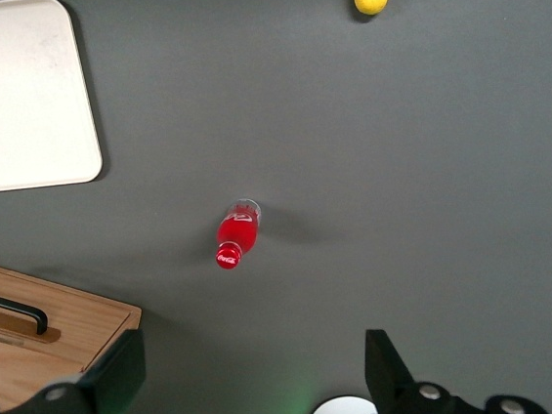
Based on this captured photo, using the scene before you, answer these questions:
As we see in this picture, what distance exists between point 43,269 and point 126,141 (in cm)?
27.9

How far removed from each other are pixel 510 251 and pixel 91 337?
0.689 m

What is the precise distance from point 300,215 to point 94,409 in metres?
0.525

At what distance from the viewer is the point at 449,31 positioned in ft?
1.783

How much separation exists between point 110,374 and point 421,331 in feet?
2.172

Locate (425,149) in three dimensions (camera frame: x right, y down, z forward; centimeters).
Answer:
(23.3, -8.9, 58.8)

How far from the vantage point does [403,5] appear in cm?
53.5

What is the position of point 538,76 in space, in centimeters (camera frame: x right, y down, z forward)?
(39.2, -19.5, 55.9)

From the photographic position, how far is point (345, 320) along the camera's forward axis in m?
0.666

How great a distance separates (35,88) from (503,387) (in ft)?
3.145

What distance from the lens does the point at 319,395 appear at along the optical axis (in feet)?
2.319

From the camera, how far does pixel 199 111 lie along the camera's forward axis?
575mm

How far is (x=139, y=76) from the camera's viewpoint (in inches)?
22.14

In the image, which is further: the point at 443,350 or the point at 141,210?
the point at 443,350

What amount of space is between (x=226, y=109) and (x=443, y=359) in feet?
1.919

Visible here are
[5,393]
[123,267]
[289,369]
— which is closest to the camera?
[5,393]

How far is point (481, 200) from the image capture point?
0.608m

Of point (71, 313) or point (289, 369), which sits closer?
point (71, 313)

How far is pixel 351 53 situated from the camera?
1.811ft

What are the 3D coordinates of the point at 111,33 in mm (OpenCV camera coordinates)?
(-241, -254, 547)

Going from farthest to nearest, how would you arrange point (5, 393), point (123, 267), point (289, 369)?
point (289, 369)
point (123, 267)
point (5, 393)

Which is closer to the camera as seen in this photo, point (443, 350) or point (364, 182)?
point (364, 182)

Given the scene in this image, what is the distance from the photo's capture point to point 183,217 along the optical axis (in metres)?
0.620
